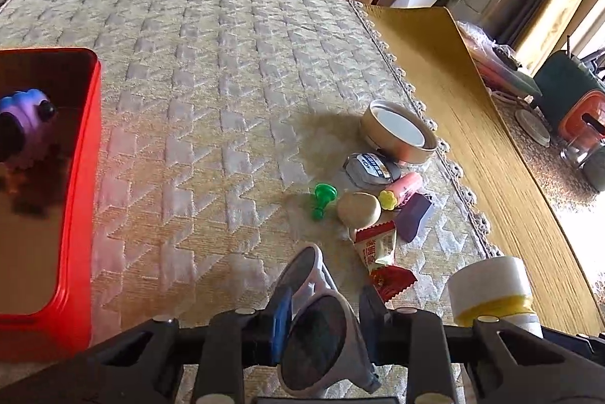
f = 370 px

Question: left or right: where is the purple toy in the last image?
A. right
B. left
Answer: B. left

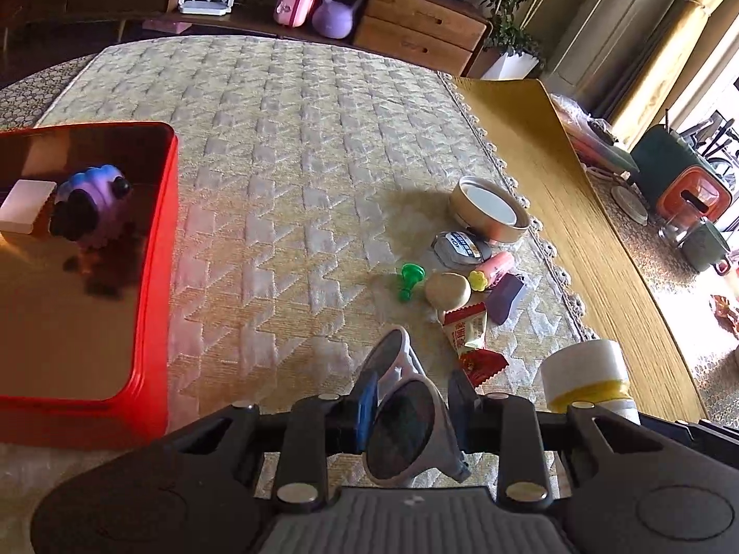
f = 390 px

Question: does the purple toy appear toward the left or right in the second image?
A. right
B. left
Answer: B. left

